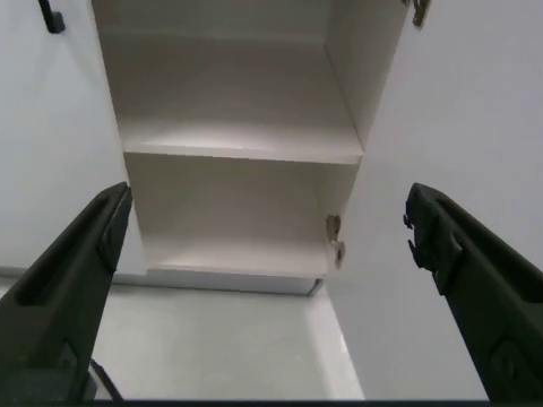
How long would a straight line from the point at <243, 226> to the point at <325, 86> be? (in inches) approx. 12.8 in
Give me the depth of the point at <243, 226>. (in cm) approx. 78.7 cm
